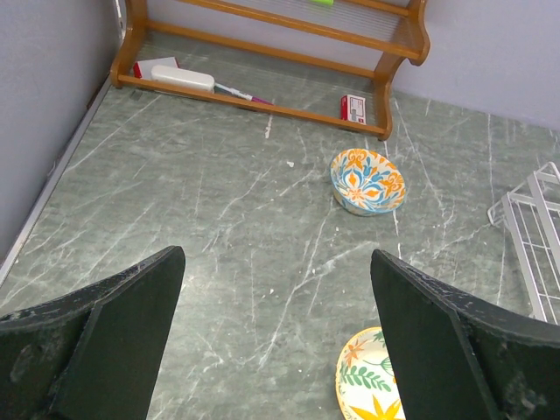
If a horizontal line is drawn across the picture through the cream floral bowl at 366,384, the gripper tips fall above it.
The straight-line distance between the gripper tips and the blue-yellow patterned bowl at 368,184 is 45 cm.
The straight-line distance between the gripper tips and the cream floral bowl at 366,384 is 33 cm.
